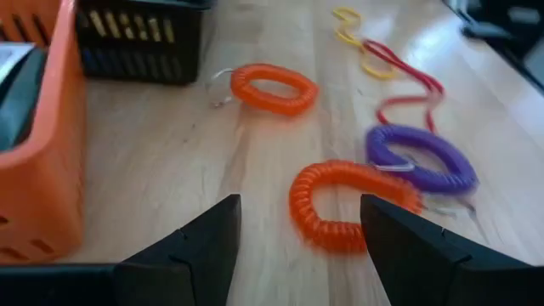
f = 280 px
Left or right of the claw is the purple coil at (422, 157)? The purple coil at (422, 157)? right.
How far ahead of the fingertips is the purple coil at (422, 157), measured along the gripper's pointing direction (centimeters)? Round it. Approx. 4 centimeters.
